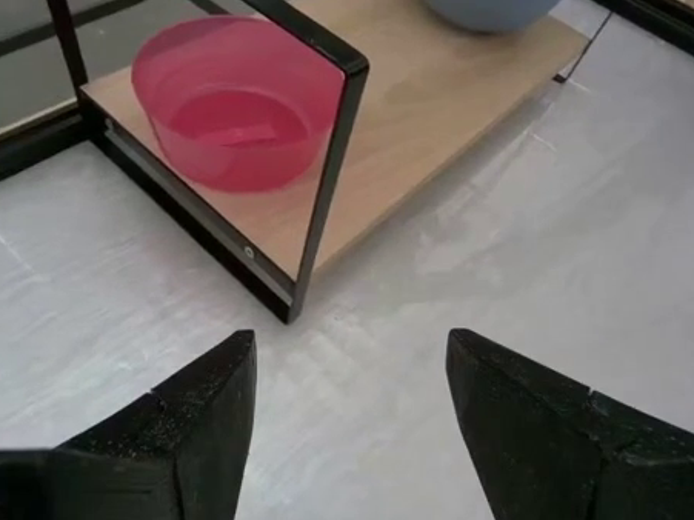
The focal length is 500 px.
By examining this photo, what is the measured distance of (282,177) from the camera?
0.288 m

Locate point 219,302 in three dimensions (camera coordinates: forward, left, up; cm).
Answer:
(29.5, 7.7, -2.6)

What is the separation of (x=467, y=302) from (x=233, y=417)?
0.273m

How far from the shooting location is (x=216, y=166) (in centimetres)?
26.5

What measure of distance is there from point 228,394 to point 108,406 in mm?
205

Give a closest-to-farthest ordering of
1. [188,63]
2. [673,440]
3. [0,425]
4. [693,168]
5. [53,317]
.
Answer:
[673,440] → [0,425] → [53,317] → [188,63] → [693,168]

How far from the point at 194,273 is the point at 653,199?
1.271ft

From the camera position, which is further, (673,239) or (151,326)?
(673,239)

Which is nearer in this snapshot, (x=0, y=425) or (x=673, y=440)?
(x=673, y=440)

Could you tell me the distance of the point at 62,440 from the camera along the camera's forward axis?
0.239 m

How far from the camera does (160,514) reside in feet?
0.177

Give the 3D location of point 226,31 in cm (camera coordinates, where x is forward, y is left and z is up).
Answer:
(31.0, 7.6, 14.4)

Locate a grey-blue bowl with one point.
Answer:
(487, 0)

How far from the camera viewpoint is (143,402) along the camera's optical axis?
69 millimetres

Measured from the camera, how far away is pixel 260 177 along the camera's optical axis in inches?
10.97

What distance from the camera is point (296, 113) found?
12.91 inches

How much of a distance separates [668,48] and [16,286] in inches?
28.25

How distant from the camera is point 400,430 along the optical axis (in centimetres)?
27.8
